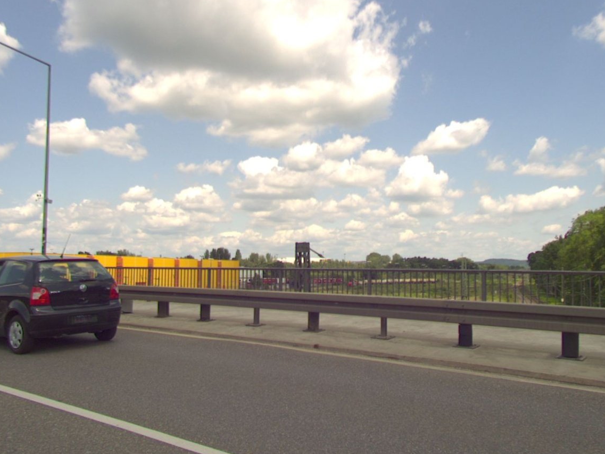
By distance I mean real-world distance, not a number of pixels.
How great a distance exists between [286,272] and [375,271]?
2500 mm

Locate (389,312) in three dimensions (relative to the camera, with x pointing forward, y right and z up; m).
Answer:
(7.73, 1.27, -1.22)

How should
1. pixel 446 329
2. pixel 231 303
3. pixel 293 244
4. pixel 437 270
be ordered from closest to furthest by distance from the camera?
pixel 446 329 < pixel 231 303 < pixel 437 270 < pixel 293 244

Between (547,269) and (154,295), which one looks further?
(547,269)

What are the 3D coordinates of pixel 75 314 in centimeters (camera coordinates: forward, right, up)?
(715, -309, -116)

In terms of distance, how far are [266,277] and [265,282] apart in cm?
16

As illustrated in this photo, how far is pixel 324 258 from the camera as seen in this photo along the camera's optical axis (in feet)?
54.9

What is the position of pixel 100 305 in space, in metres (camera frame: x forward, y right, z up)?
(7.35, -2.81, -1.07)

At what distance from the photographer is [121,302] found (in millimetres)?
7570

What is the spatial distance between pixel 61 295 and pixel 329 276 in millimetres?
6350

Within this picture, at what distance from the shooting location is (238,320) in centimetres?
1071

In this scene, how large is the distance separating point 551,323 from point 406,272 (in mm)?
4633

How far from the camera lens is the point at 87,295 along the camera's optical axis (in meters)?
7.18

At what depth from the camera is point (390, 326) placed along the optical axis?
9421 mm

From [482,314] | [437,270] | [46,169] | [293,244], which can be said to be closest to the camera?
[482,314]

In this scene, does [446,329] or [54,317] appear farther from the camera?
[446,329]

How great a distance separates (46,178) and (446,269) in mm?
15682

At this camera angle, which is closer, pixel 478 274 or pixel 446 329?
pixel 446 329

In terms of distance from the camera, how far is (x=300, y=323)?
397 inches

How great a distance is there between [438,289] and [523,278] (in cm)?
168

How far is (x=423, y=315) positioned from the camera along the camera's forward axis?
7435mm

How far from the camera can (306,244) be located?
55.3 ft

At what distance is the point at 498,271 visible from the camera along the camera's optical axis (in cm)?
971
